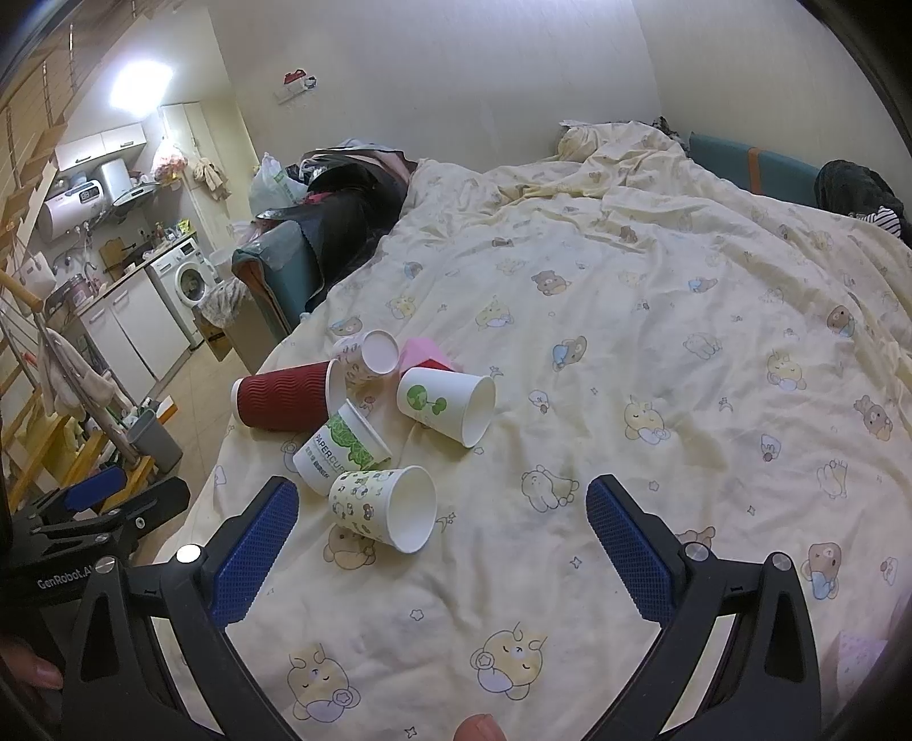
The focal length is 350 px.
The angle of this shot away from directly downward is 52 deg.
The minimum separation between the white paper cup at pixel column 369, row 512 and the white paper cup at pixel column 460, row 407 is 1.7 inches.
